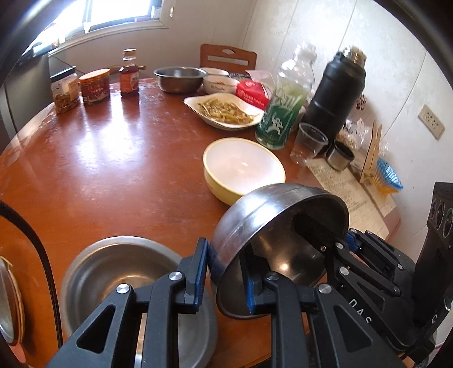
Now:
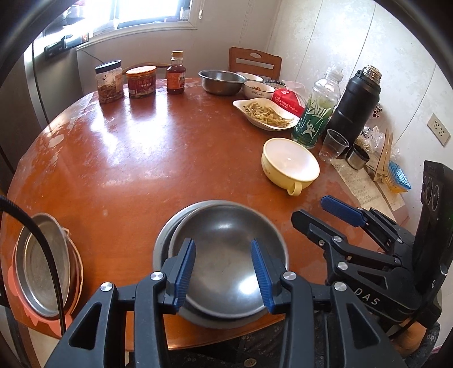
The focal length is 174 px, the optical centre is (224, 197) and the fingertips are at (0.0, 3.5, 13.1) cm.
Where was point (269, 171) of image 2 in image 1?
[210, 185]
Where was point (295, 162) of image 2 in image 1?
[253, 168]
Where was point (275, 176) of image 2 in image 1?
[217, 192]
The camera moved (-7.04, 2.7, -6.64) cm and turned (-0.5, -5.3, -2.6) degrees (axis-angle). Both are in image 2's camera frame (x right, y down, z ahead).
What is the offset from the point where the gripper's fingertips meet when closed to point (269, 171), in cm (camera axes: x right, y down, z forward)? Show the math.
Match in image 1: (210, 185)
Lens distortion: small
Corrected for the turn = (210, 185) rotated by (0.5, 5.3, 2.6) degrees = (227, 183)
Parallax in x = 227 - 269 = -42 px
Pixels from centre = 227 - 224 = 3 px
Depth = (focal length * move right - pixels from centre * move ahead) / parallax = (174 * (-7.04) - 3 * (-6.64)) / (-42) = (-1224.96 - (-19.92)) / (-42) = -1205.04 / (-42) = 28.7 cm
Right of the camera ~ 7.5 cm
Down from the camera ~ -4.5 cm
Offset = (right, down, depth) - fingertips = (7.5, -4.5, 28.7) - (0.0, 3.5, 13.1) = (7.5, -8.0, 15.6) cm
Would the fingertips close on that exact spot? no
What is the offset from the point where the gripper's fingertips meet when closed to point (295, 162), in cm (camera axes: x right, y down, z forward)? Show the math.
Match in image 1: (253, 168)
Lens distortion: too large to triangulate
Depth by eye ~ 32.6 cm
Right of the camera ~ 14.3 cm
Down from the camera ~ -7.2 cm
Offset = (right, down, depth) - fingertips = (14.3, -7.2, 32.6) - (0.0, 3.5, 13.1) = (14.3, -10.7, 19.5) cm
Would the fingertips close on that exact spot? no
